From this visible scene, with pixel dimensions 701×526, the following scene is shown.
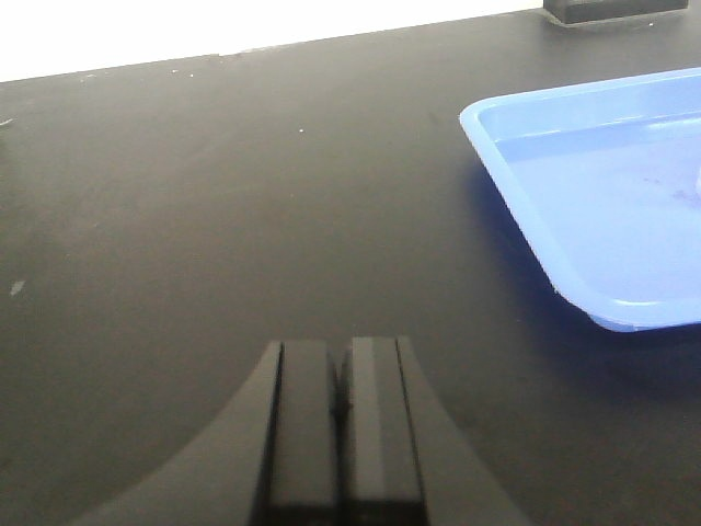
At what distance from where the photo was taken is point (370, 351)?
102 millimetres

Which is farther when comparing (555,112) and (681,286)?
(555,112)

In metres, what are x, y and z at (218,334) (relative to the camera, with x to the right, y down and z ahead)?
(-0.068, 0.053, 0.305)

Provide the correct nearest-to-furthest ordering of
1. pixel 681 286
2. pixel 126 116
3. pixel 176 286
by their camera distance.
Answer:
1. pixel 681 286
2. pixel 176 286
3. pixel 126 116

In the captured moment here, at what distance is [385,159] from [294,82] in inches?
9.10

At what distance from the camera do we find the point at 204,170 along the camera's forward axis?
47.5cm

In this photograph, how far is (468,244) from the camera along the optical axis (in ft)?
1.116

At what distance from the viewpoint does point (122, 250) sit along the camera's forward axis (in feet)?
1.269

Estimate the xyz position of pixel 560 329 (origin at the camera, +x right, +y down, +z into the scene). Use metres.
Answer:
(0.111, 0.045, 0.274)

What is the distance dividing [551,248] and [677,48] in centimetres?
41.8

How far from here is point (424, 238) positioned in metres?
0.352

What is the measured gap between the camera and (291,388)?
95 mm

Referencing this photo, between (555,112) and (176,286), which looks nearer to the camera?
(176,286)

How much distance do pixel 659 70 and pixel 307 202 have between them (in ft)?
1.226

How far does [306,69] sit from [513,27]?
0.265 metres

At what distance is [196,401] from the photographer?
26.9 centimetres

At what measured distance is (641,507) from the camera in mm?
202

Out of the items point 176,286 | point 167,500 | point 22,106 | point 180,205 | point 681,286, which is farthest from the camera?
point 22,106

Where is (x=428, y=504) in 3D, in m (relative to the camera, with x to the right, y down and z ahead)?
(0.011, 0.032, 0.067)

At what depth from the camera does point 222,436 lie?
8.0 cm

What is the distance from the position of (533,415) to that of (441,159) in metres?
0.241

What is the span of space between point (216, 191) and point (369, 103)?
0.649 ft

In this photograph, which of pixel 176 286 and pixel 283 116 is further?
pixel 283 116
